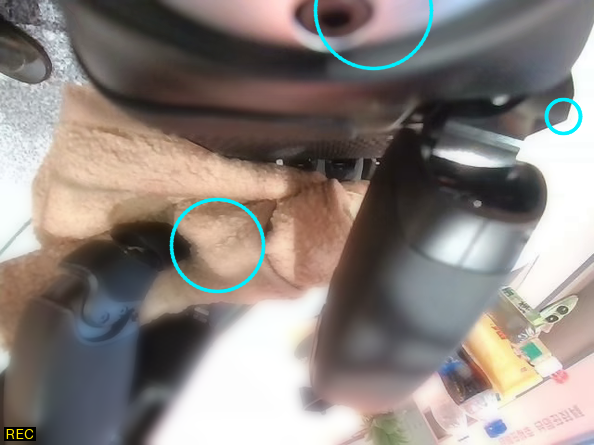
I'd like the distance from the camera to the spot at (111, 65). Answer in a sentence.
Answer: The scene depth at the spot at (111, 65) is 5.0 cm.
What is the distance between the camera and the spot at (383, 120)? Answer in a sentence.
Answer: The depth of the spot at (383, 120) is 5.8 cm.
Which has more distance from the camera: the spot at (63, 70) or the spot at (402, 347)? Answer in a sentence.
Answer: Given the spot at (402, 347) and the spot at (63, 70), the farther one from the lens is the spot at (63, 70).
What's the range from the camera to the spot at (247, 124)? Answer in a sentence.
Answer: The estimated depth of the spot at (247, 124) from the camera is 6.1 cm.
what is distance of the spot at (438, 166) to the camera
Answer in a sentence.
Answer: Looking through the camera, the spot at (438, 166) is about 5.4 cm away.
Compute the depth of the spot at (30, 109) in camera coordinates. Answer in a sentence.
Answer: The camera's distance to the spot at (30, 109) comes out to 49.9 cm.
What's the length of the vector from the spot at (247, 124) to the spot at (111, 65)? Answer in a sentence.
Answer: The spot at (247, 124) and the spot at (111, 65) are 2.5 cm apart.
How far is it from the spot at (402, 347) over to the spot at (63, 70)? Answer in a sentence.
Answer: Measured point to point, the spot at (402, 347) and the spot at (63, 70) are 68.8 cm apart.
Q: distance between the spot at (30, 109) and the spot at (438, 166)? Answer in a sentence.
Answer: The spot at (30, 109) and the spot at (438, 166) sit about 72.5 cm from each other.
